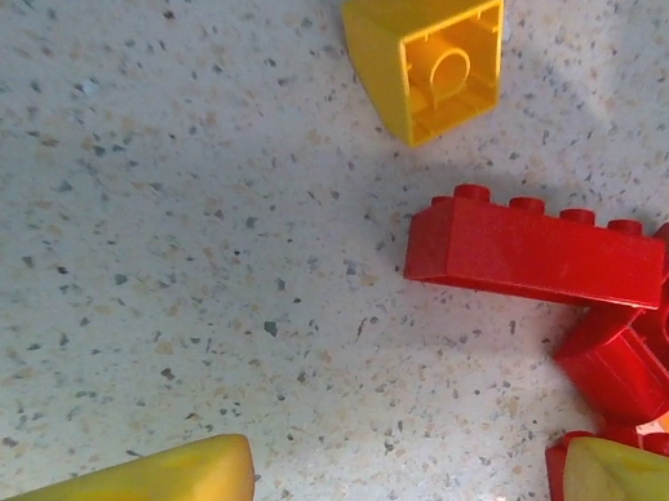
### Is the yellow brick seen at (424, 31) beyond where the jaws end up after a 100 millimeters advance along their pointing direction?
no

